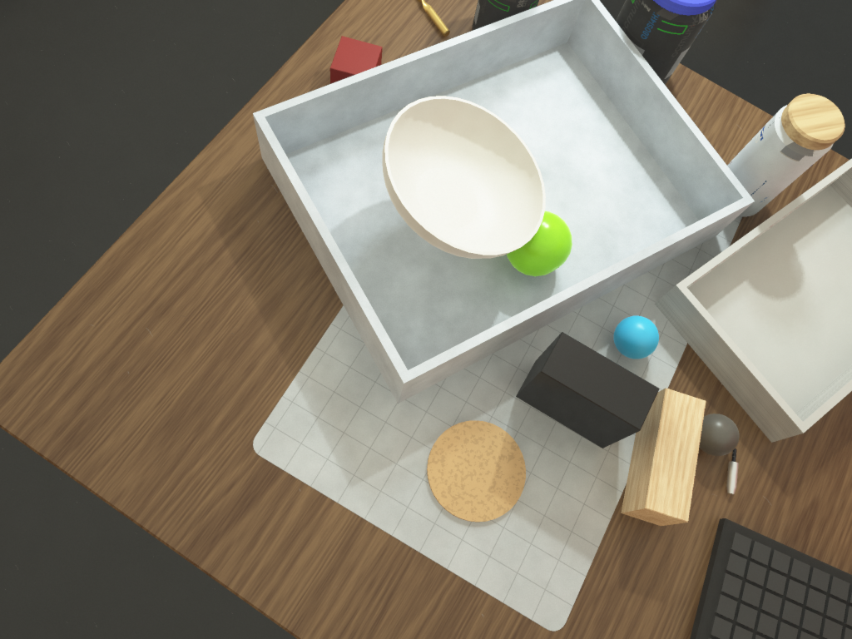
From this vantage point, how far off is the spot at (423, 301)? In cm, please. Roughly is fine. -> 67 cm.
Is the separation between the jar located at (786, 147) and the camera under 200 cm? -> Yes
The plug located at (732, 474): more than 140 cm from the lens or not? -> No
Guess how far the ball located at (718, 435) is from the lens. In cm, please. Roughly is fine. -> The ball located at (718, 435) sits about 62 cm away.
Need depth of the box located at (587, 392) from the camera. In cm, please. Roughly is fine. -> That's 57 cm.
Going by depth from the camera, is the spot at (686, 164) the nearer one relative to the spot at (460, 596)? -> No
Give the depth of the spot at (126, 331) relative to the camera. In cm, please. Roughly is fine. -> That's 63 cm.
